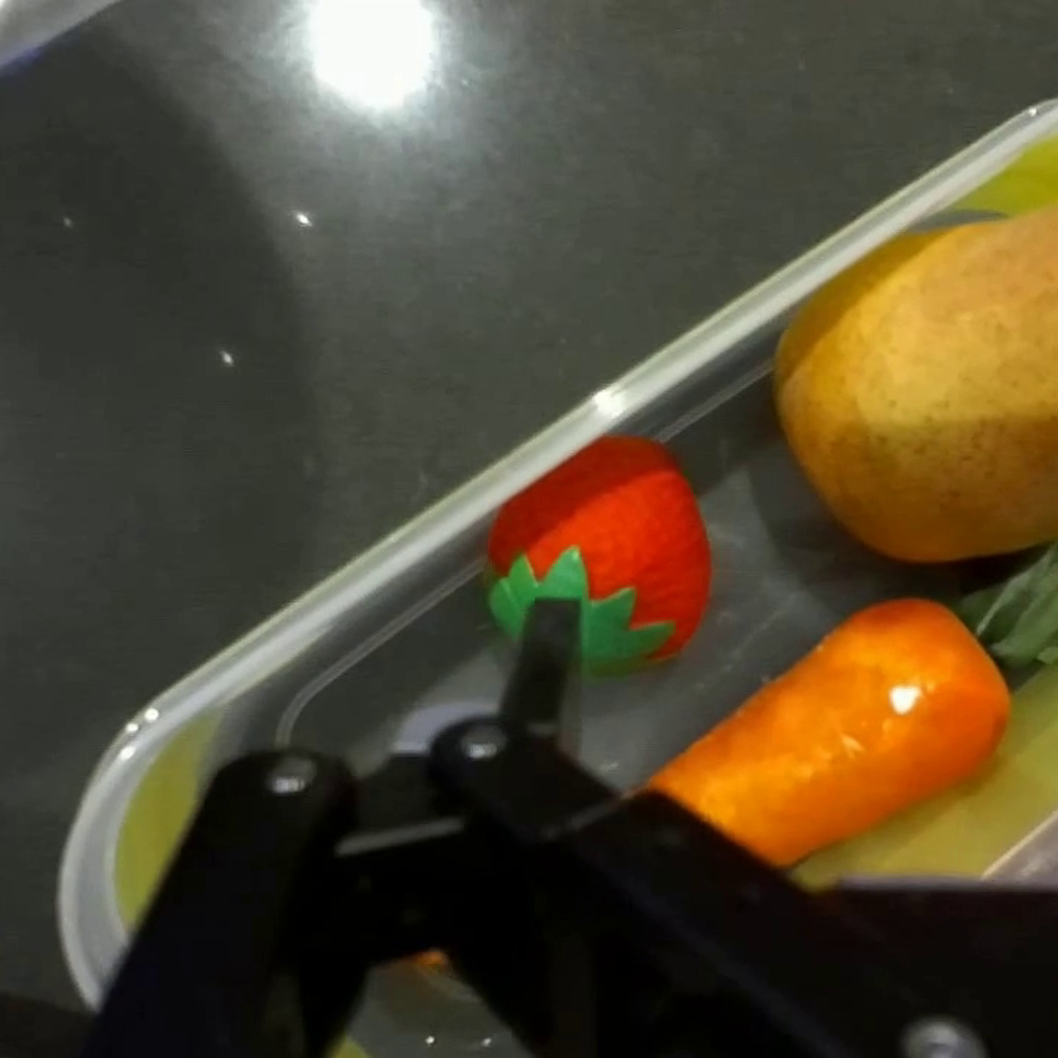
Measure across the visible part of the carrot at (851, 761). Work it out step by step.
Actual size ≈ 3.4 cm
Edge pixels: (782, 675), (893, 814)
Size in pixels = √((893 - 782)² + (814 - 675)²) = 178 px
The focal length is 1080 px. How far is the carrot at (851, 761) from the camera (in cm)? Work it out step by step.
Depth = focal length · actual size / size in pixels = 1080 · 3.4 / 178 = 20.6 cm
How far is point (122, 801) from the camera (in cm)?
16.0
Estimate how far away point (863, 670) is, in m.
0.208
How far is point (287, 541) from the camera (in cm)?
22.4
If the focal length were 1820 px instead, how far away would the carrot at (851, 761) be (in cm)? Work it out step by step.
Depth = focal length · actual size / size in pixels = 1820 · 3.4 / 178 = 34.8 cm
